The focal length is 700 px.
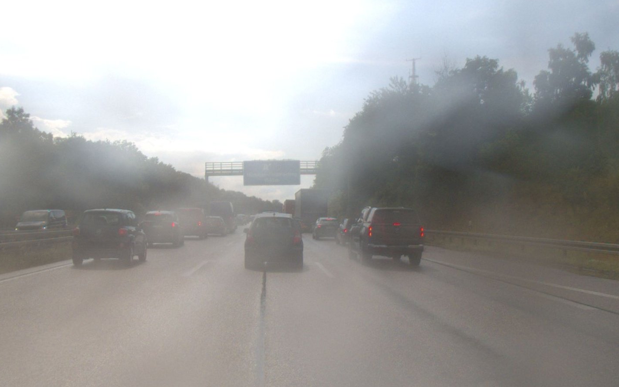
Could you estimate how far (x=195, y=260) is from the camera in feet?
77.9

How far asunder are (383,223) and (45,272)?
32.4 ft

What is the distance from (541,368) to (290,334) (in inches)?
126

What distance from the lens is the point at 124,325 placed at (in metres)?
9.67

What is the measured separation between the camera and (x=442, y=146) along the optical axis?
54075mm

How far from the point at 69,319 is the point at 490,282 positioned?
9.83 metres

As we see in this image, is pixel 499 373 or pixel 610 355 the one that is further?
pixel 610 355

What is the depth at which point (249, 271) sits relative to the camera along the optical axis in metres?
19.9

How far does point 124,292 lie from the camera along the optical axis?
1386 cm

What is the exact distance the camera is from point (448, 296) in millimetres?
13551

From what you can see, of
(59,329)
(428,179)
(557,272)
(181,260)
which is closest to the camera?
(59,329)

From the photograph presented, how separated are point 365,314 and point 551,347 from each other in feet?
11.0

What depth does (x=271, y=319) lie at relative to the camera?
10345 millimetres

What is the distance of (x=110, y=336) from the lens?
28.8 ft

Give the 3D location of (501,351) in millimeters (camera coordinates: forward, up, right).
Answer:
(8102, -1730, 2214)

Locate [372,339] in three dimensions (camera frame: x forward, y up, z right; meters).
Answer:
(8.76, -1.75, 0.79)

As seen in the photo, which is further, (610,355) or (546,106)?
(546,106)

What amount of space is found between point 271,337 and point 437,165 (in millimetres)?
47813

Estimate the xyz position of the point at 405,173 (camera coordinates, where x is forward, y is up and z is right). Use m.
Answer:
(71.44, 1.92, 9.69)

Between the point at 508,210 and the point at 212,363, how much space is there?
136 ft

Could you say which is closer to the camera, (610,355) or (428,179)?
(610,355)

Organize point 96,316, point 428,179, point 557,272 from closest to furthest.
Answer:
point 96,316, point 557,272, point 428,179

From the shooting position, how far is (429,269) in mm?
20602
